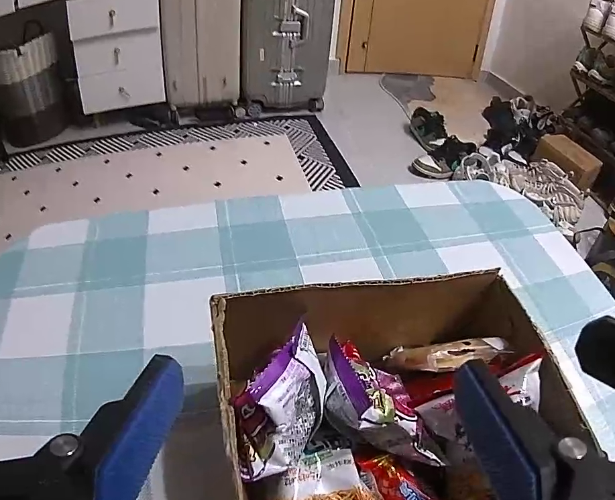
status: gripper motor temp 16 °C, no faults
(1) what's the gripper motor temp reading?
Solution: The gripper motor temperature is 16 °C.
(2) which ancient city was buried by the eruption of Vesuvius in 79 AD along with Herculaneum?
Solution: Pompeii was buried by that eruption.
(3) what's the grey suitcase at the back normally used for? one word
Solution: Travel
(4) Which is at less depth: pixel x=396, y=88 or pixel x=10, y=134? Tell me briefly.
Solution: Looks like pixel x=10, y=134.
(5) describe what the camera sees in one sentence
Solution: An open cardboard box of packaged snacks sits on a checked tablecloth between the gripper fingers, with suitcases, a rug and a pile of shoes on the floor behind.
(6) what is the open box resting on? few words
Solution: A table with a blue and white checked cloth
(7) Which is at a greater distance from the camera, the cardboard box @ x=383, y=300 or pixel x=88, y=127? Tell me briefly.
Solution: I'd go with pixel x=88, y=127.
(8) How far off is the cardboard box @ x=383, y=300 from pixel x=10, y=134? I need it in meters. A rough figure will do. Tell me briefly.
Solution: Roughly 1.8 m.
